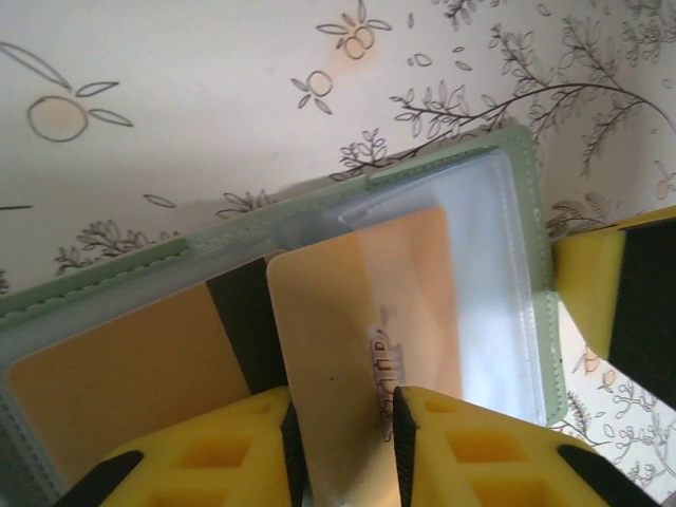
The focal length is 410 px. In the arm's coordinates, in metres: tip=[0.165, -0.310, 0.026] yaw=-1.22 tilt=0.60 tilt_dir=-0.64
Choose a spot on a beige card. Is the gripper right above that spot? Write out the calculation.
Beige card: pixel (358, 284)
Going straight down, the gripper lands at: (349, 404)
Offset right in the picture ≈ 0.004 m
Offset up in the picture ≈ 0.027 m
Picture right, in the arm's axes = (cos(yaw), sin(yaw)) = (cos(-1.22), sin(-1.22)) = (0.344, -0.939)
Picture up, in the arm's axes = (-sin(yaw), cos(yaw)) = (0.939, 0.344)
Move = offset right * picture right + offset up * picture up = 0.004 * (0.344, -0.939) + 0.027 * (0.939, 0.344) = (0.027, 0.006) m
Target = tip + move = (0.165, -0.310) + (0.027, 0.006) = (0.192, -0.304) m
Distance to move = sqrt(0.027^2 + 0.006^2) = 0.028 m
Lined up (within 0.02 m)? 0.028 >= 0.02, so no
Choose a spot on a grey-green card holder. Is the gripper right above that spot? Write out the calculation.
Grey-green card holder: pixel (529, 211)
Going straight down, the gripper lands at: (349, 404)
Offset right in the picture ≈ 0.075 m
Offset up in the picture ≈ 0.042 m
Picture right, in the arm's axes = (cos(yaw), sin(yaw)) = (cos(-1.22), sin(-1.22)) = (0.344, -0.939)
Picture up, in the arm's axes = (-sin(yaw), cos(yaw)) = (0.939, 0.344)
Move = offset right * picture right + offset up * picture up = 0.075 * (0.344, -0.939) + 0.042 * (0.939, 0.344) = (0.065, -0.056) m
Target = tip + move = (0.165, -0.310) + (0.065, -0.056) = (0.230, -0.366) m
Distance to move = sqrt(0.065^2 + (-0.056)^2) = 0.086 m
Lined up (within 0.02 m)? 0.086 >= 0.02, so no
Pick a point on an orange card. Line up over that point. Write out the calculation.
Orange card: pixel (116, 371)
Going straight down, the gripper lands at: (349, 404)
Offset right in the picture ≈ -0.045 m
Offset up in the picture ≈ 0.016 m
Picture right, in the arm's axes = (cos(yaw), sin(yaw)) = (cos(-1.22), sin(-1.22)) = (0.344, -0.939)
Picture up, in the arm's axes = (-sin(yaw), cos(yaw)) = (0.939, 0.344)
Move = offset right * picture right + offset up * picture up = -0.045 * (0.344, -0.939) + 0.016 * (0.939, 0.344) = (0.000, 0.048) m
Target = tip + move = (0.165, -0.310) + (0.000, 0.048) = (0.165, -0.262) m
Distance to move = sqrt(0.000^2 + 0.048^2) = 0.048 m
Lined up before moving (within 0.02 m)? 0.048 >= 0.02, so no
